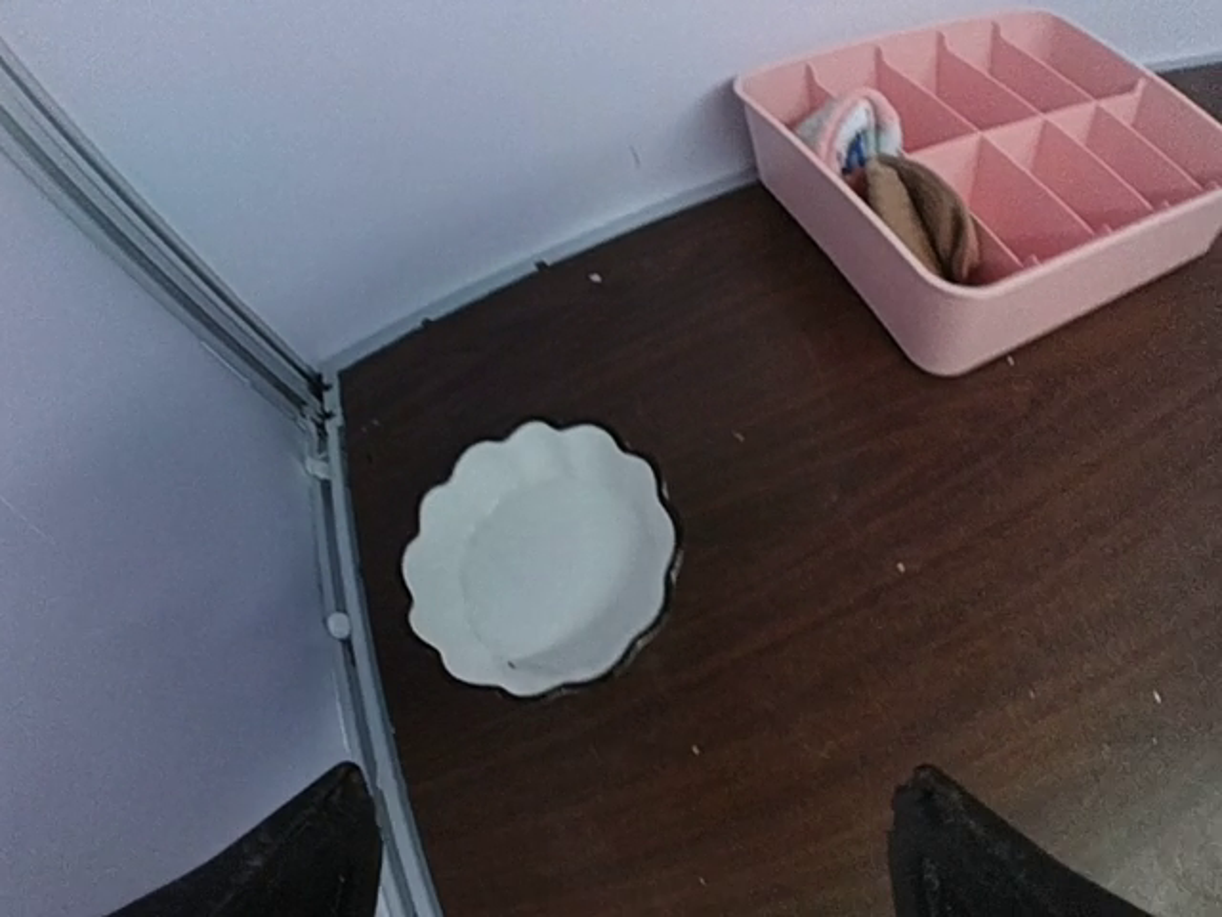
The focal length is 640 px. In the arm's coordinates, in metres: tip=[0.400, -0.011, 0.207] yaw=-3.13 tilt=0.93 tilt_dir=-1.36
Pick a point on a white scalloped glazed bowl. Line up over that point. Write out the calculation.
White scalloped glazed bowl: pixel (541, 554)
Where the gripper would land: (742, 794)
Offset right in the image ≈ -0.097 m
Offset up in the image ≈ 0.120 m
Image right, in the arm's axes = (cos(yaw), sin(yaw)) = (cos(-3.13), sin(-3.13)) = (-1.000, -0.012)
Image up, in the arm's axes = (-sin(yaw), cos(yaw)) = (0.012, -1.000)
Move = offset right × image right + offset up × image up = -0.097 × (-1.000, -0.012) + 0.120 × (0.012, -1.000) = (0.098, -0.119) m
Goal = tip + move = (0.400, -0.011) + (0.098, -0.119) = (0.498, -0.130) m
Distance to move = √(0.098² + (-0.119)²) = 0.154 m
Lined up already (within 0.02 m)? 0.154 ≥ 0.02, so no
